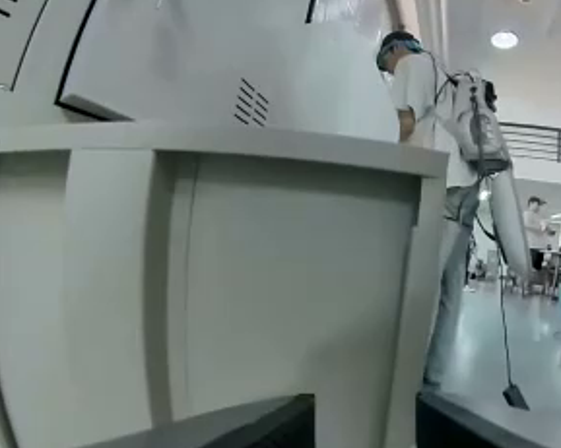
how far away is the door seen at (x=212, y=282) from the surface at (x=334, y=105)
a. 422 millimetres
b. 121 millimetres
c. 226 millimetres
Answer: a. 422 millimetres
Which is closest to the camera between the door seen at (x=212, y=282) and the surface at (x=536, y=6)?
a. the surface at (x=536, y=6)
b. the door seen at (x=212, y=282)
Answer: b. the door seen at (x=212, y=282)
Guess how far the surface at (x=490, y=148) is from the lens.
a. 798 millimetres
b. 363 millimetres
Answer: a. 798 millimetres
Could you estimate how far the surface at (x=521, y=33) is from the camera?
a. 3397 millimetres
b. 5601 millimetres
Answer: a. 3397 millimetres
